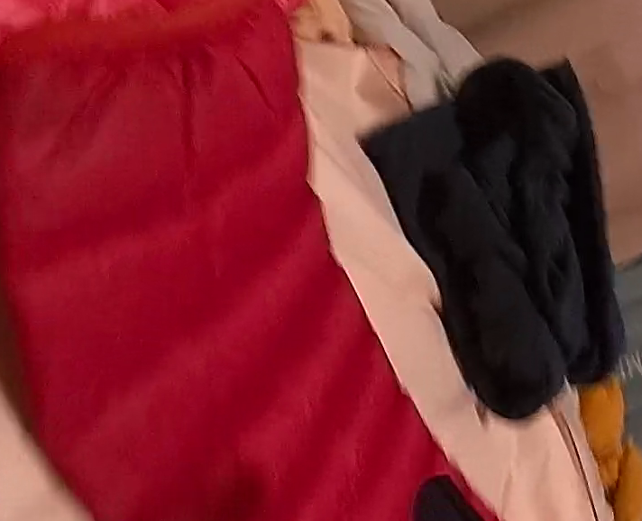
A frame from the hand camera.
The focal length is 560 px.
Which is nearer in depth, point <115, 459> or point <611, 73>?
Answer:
point <115, 459>
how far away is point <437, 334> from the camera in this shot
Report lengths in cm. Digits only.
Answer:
43.4
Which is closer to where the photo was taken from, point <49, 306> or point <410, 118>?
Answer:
point <49, 306>
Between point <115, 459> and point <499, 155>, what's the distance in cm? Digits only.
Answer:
47.9
